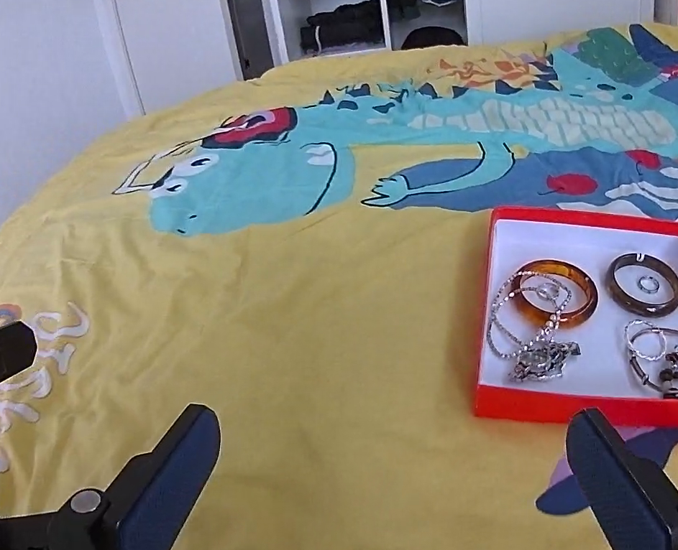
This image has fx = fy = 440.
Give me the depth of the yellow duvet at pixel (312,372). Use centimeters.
Maybe 34.2 centimeters.
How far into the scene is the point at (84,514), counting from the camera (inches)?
Around 2.5 inches.
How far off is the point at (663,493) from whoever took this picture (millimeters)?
It's roughly 59 millimeters from the lens.
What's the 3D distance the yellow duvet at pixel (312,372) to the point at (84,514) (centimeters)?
Around 28.2 centimeters, point to point.
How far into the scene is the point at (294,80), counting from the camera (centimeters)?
That's 106.5 centimeters.
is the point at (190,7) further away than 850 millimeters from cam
Yep
